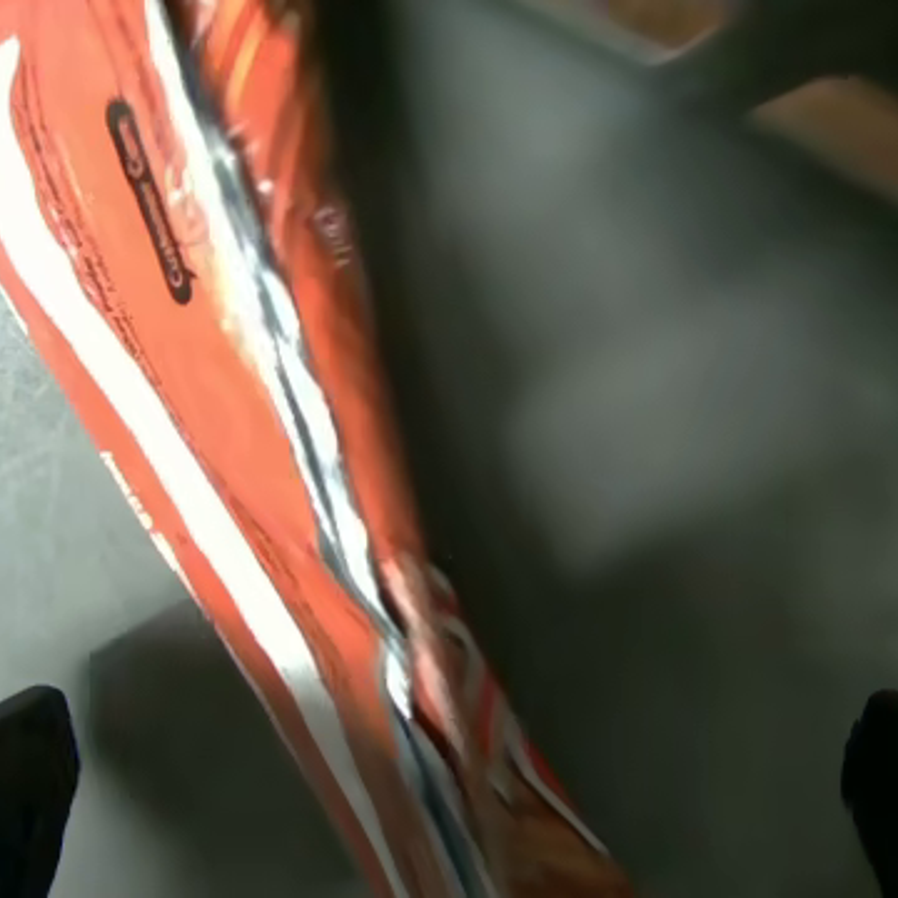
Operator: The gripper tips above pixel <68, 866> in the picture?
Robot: yes
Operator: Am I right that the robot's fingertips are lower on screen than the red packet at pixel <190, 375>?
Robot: yes
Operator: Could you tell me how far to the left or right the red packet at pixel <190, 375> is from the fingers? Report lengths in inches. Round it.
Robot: left 1 in
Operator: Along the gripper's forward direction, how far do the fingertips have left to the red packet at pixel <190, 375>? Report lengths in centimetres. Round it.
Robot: 1 cm
